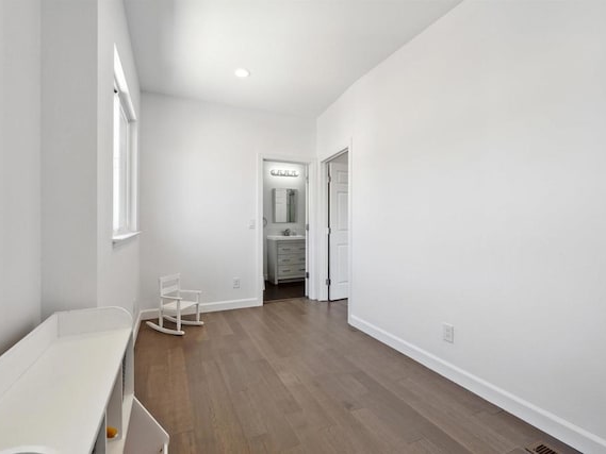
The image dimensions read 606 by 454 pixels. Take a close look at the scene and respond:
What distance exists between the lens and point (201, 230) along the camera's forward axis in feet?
11.5

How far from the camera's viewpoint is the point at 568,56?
4.94ft

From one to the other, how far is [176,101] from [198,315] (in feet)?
8.03

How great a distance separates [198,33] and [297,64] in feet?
2.93

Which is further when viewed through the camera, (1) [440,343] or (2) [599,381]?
(1) [440,343]

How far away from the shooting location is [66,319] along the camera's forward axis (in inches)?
44.2

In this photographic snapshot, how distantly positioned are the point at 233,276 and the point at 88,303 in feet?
8.03

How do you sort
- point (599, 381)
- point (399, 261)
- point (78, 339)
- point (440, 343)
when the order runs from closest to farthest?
point (78, 339), point (599, 381), point (440, 343), point (399, 261)

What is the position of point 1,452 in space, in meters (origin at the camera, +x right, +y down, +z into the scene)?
(-0.49, 0.37, 0.46)

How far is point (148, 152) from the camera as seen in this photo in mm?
3241

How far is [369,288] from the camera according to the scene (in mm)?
2964

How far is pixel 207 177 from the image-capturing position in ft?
11.6

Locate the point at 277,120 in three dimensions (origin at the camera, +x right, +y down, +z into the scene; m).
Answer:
(-0.35, -1.41, 3.91)

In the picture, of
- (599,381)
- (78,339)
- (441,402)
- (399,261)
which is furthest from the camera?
(399,261)

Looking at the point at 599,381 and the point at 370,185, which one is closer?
the point at 599,381

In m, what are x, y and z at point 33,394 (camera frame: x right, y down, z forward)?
(-0.71, 0.44, 0.75)

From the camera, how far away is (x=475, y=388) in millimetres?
1918

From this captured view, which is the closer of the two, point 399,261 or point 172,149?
point 399,261

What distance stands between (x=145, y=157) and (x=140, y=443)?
9.22 ft

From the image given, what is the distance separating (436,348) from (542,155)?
4.69 feet

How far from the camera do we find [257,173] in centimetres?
376

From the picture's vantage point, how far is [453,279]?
6.88 feet

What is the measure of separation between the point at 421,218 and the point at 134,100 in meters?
2.73
